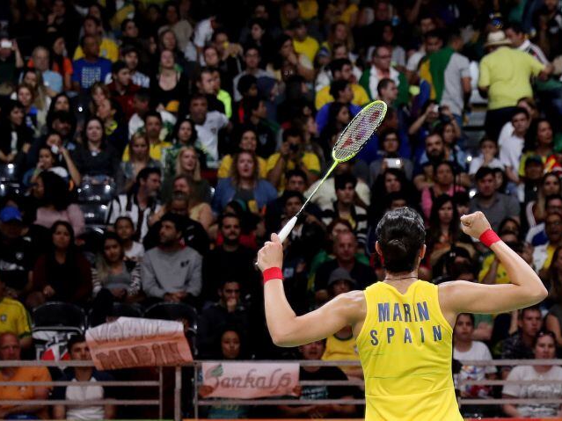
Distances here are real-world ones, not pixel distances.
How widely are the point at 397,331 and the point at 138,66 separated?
10.4m

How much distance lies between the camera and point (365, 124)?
20.4 feet

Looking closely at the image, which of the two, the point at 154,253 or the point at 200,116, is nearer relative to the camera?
the point at 154,253

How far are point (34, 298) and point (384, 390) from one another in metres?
6.76

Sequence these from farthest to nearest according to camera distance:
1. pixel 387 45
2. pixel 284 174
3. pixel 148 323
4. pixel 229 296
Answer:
1. pixel 387 45
2. pixel 284 174
3. pixel 229 296
4. pixel 148 323

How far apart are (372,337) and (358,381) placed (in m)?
4.46

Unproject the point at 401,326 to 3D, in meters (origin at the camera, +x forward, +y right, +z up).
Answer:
(4.78, 0.45, -0.44)

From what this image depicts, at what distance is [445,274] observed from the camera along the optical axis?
11.1 m

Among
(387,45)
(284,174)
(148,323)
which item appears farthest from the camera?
(387,45)

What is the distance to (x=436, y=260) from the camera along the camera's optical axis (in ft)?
37.3

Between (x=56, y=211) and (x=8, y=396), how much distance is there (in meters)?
2.79

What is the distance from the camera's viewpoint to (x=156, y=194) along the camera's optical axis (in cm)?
1242

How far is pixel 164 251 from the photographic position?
447 inches

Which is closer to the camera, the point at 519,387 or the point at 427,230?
the point at 519,387

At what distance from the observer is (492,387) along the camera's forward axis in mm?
10102

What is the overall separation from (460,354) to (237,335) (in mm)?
1821

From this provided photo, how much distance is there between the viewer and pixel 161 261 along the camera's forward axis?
11291 mm

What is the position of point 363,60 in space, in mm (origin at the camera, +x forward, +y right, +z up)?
(15578, 1014, 1845)

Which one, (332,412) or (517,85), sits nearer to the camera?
(332,412)

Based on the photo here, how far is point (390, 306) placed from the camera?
15.8ft

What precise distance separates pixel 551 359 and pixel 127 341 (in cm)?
321

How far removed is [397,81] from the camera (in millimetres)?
14512

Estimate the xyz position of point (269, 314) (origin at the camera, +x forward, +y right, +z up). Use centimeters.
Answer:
(465, -4, -38)
